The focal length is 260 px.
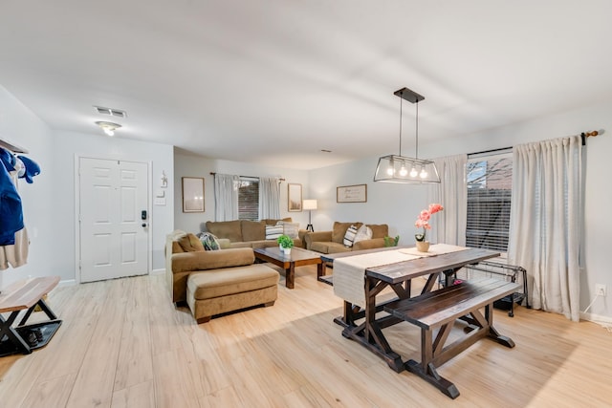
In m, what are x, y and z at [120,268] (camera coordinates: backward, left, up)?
(-4.12, 2.99, -1.03)

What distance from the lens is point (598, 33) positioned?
1.58m

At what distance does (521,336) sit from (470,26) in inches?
106

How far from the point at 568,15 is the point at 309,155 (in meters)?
4.11

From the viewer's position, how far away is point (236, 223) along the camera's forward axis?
18.5 ft

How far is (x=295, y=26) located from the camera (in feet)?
4.99

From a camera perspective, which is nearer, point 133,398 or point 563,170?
point 133,398

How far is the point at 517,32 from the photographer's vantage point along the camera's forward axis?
156 centimetres

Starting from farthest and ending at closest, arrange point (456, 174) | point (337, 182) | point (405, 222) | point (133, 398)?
1. point (337, 182)
2. point (405, 222)
3. point (456, 174)
4. point (133, 398)

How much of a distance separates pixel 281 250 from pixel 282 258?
0.44 metres

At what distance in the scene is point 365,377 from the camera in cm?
185

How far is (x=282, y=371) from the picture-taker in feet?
6.25

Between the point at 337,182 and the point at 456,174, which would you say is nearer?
the point at 456,174

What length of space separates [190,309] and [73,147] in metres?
3.10

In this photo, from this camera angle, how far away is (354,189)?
18.9 feet

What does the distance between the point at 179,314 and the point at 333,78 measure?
2.92m

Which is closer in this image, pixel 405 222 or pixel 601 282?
pixel 601 282

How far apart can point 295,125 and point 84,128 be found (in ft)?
9.76

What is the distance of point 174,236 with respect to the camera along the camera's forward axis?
133 inches

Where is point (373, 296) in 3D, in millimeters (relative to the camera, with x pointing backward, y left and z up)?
(-2234, -588, -809)

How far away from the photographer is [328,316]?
284cm

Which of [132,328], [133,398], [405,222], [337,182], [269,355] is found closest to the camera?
[133,398]

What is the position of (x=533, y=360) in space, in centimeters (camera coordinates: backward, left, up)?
(-205, -182, -125)
